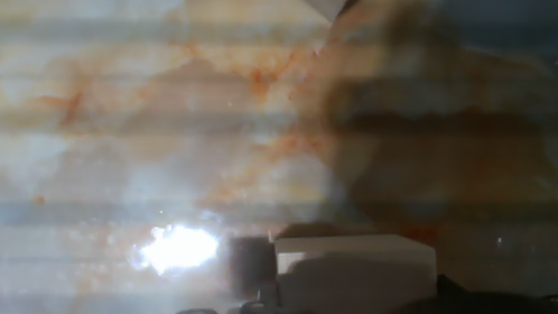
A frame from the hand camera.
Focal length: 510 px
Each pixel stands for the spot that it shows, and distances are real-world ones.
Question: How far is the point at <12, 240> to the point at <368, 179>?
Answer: 17.7 cm or so.

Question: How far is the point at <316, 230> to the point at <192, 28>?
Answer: 11.8 cm or so.

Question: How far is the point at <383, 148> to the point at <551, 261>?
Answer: 10.2 cm or so.

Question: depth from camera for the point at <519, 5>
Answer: About 26.3 cm from the camera.

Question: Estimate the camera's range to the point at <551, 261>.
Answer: 25.7 cm.

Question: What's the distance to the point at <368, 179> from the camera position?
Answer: 25.5 cm from the camera.

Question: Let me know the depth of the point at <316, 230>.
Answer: Looks like 25.2 cm.

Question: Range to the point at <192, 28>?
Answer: Close to 25.4 cm.

